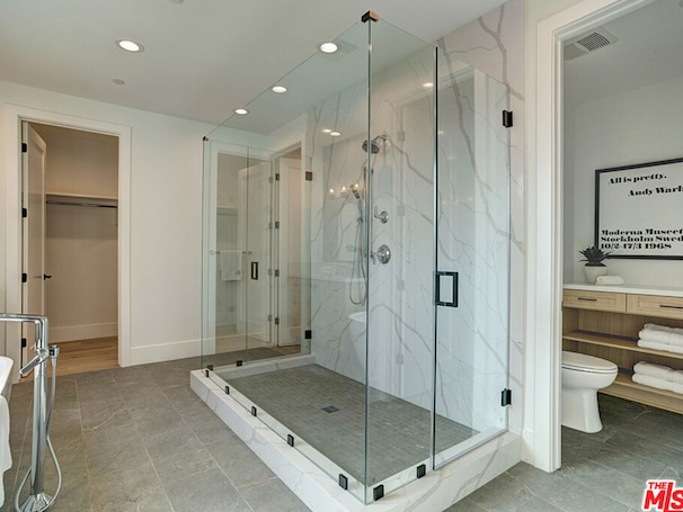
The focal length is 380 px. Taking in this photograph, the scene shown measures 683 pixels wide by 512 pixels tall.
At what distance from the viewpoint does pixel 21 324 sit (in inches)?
136

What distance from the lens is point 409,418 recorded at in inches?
90.0

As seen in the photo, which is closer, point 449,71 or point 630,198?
point 449,71

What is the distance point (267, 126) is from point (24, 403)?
2885mm

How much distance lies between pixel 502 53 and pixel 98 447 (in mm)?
3308

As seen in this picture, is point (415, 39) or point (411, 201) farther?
point (411, 201)

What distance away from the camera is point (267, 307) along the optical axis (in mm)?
3561

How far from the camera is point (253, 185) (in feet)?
11.8

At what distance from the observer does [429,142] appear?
2.31m

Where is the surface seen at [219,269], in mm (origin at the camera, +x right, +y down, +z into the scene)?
(-1191, 131, 3739)

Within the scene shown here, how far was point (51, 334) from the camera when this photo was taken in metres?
4.91

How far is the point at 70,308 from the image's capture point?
5.08m

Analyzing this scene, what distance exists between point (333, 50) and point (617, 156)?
2709 millimetres

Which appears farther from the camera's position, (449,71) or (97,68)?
(97,68)

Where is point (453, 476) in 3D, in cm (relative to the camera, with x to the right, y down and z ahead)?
(52, 102, 178)

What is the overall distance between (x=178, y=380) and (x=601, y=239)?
4015 millimetres

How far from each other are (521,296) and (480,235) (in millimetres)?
428

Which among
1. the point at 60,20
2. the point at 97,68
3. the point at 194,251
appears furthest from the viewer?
the point at 194,251

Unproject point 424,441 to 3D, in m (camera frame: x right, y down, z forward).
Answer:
(0.44, 0.99, 2.05)

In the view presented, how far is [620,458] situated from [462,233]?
1532 millimetres

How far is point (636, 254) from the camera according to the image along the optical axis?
3215 millimetres

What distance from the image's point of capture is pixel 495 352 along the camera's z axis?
2.27 m

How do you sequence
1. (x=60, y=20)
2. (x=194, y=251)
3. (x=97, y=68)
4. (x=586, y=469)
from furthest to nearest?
(x=194, y=251) → (x=97, y=68) → (x=60, y=20) → (x=586, y=469)
